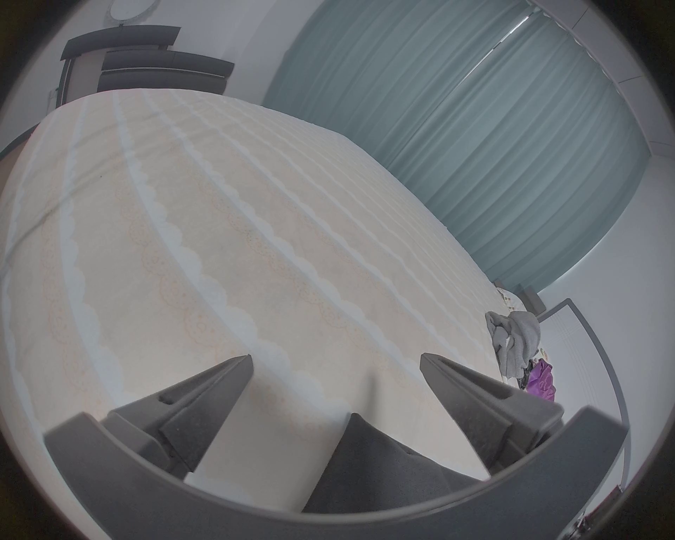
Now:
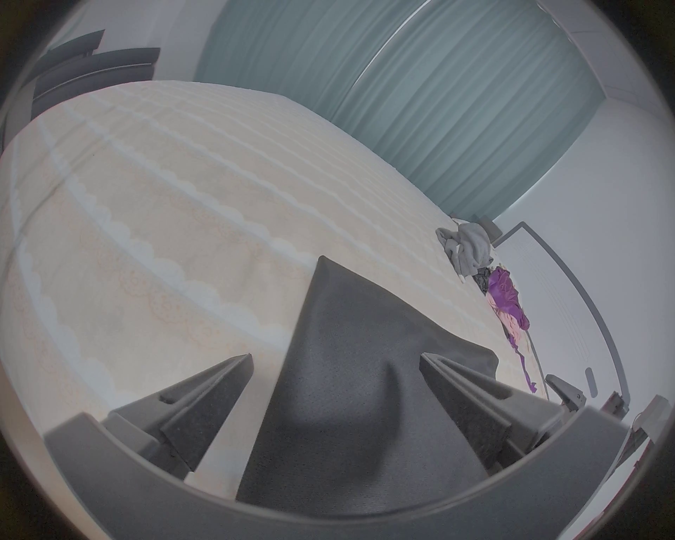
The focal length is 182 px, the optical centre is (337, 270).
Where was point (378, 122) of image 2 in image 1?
[435, 176]
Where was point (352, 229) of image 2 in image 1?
[402, 339]
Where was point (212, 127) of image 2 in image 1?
[256, 163]
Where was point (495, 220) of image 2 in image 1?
[540, 293]
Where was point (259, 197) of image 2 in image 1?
[289, 290]
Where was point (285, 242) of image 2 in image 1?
[310, 380]
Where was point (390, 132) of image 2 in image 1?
[446, 187]
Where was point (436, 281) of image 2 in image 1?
hidden
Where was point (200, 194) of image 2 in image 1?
[204, 278]
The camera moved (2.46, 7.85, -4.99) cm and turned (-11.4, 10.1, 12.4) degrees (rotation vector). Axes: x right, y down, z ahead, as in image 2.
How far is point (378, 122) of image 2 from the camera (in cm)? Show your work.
Match in image 1: (435, 176)
Lens distortion: too large to triangulate
Estimated depth ≈ 115.0 cm
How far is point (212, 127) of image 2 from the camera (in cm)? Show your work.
Match in image 1: (256, 163)
Lens distortion: too large to triangulate
Estimated depth ≈ 21.4 cm
